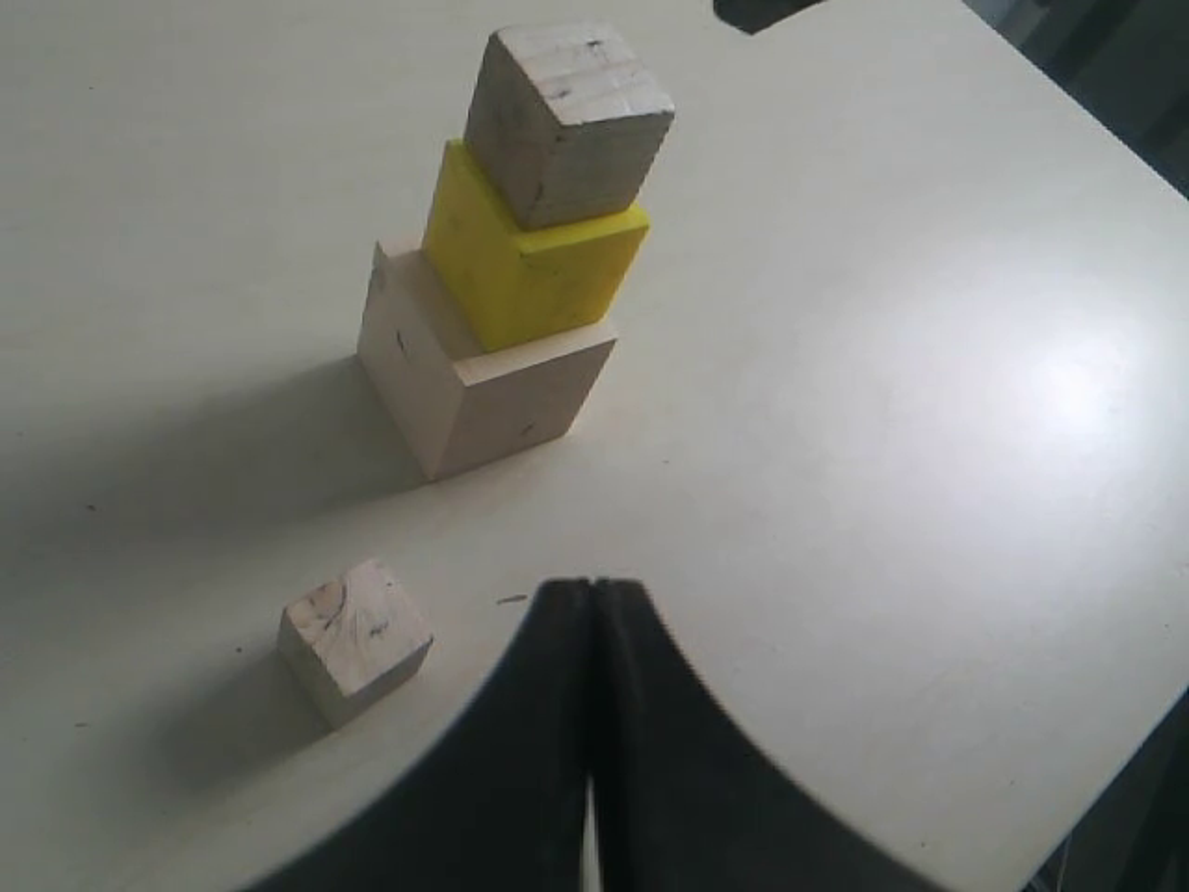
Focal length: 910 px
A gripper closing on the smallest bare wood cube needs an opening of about 5.0 centimetres.
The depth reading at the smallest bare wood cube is 32.8 centimetres.
